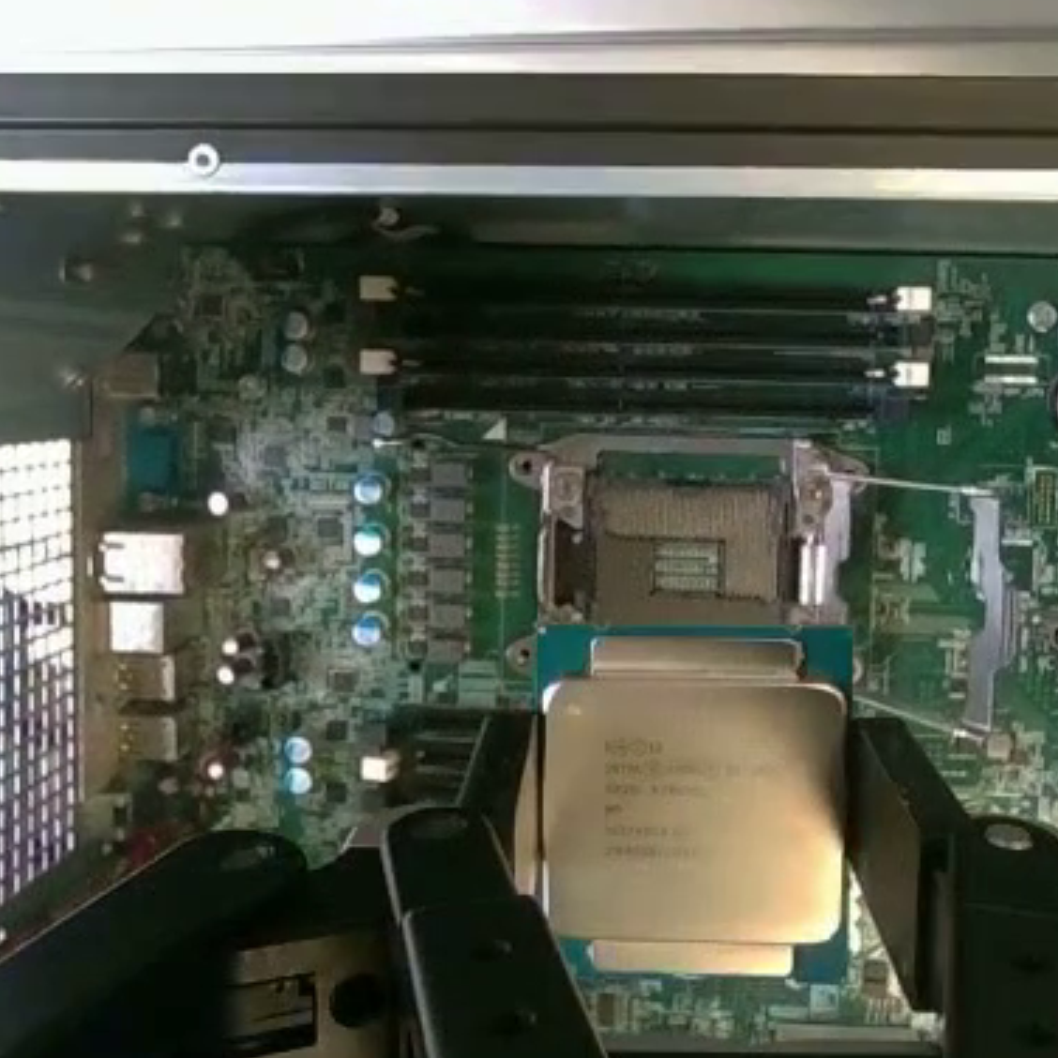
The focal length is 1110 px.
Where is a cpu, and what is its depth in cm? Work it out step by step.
Position in the image: (693, 806)
Edges: (678, 974), (683, 637)
Apparent span = √((683 - 678)² + (974 - 637)²) = 337 px
Real span ≈ 4.3 cm
Distance = focal length × real span / apparent span = 1110 × 4.3 / 337 = 14.2 cm
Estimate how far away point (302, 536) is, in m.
0.33
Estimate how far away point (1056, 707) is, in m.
0.32
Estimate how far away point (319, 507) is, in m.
0.33
